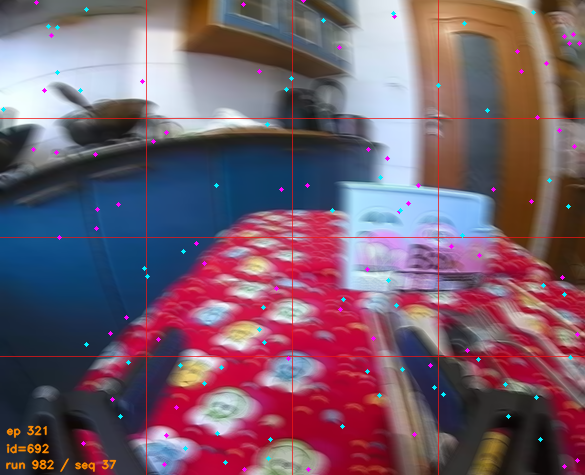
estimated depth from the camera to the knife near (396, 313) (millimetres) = 201
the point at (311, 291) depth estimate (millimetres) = 262
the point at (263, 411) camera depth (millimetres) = 129
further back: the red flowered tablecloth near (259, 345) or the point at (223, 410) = red flowered tablecloth near (259, 345)
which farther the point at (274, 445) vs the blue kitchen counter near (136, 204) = blue kitchen counter near (136, 204)
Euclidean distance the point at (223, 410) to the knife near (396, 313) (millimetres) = 158
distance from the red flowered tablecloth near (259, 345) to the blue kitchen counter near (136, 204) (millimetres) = 535
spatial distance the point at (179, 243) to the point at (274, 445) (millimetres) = 644
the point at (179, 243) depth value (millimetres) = 664
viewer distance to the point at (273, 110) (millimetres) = 1467
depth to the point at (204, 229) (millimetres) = 721
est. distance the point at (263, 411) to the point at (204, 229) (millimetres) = 653
